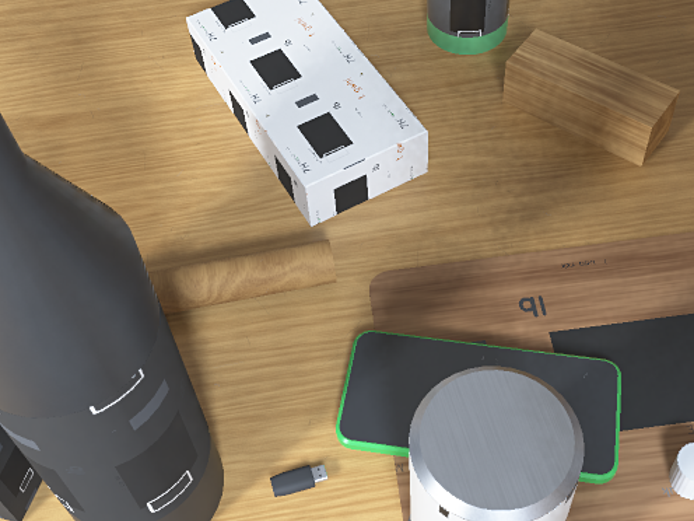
Which of the can near (490, 488) or the block near (589, 95) is the shorter distance from the camera?
Answer:
can
Tell me the distance from the camera to the plug near (297, 479). Measure in mm.
Answer:
496
What's the z-distance of the surface at (574, 373) from the camera (mm)?
Answer:
518
